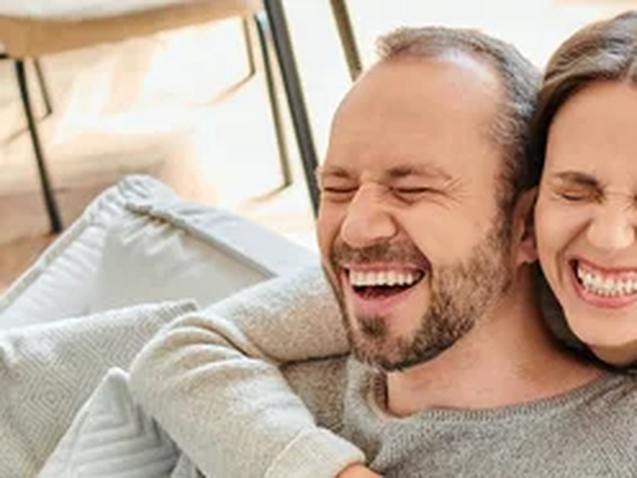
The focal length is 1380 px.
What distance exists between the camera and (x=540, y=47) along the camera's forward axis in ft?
9.51

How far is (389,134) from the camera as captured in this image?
98cm

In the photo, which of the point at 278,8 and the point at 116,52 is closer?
the point at 278,8

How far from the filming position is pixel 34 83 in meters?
3.06

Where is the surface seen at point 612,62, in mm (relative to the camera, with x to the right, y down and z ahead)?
(194, -116, 901)

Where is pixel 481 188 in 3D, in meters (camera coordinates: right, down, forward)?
(0.12, -0.04, 0.97)

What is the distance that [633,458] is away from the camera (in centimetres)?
97

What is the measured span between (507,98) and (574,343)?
0.21 m

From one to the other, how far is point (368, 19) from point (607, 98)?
2.27 metres

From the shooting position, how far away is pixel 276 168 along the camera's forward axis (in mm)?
2639

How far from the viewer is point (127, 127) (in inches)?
113

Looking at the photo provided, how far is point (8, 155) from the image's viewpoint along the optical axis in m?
2.85

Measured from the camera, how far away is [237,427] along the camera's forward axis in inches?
41.0

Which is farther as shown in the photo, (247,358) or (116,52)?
(116,52)

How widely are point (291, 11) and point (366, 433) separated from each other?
7.46ft

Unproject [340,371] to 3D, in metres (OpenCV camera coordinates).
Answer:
(0.02, 0.11, 1.17)

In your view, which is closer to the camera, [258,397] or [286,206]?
[258,397]

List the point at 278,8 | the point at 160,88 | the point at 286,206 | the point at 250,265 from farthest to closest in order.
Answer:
1. the point at 160,88
2. the point at 286,206
3. the point at 278,8
4. the point at 250,265

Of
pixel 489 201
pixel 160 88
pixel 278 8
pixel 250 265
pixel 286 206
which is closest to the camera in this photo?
pixel 489 201

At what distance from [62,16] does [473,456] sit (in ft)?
4.39

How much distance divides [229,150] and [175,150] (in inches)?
4.4

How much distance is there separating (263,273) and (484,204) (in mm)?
453

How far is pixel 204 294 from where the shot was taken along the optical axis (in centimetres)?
140
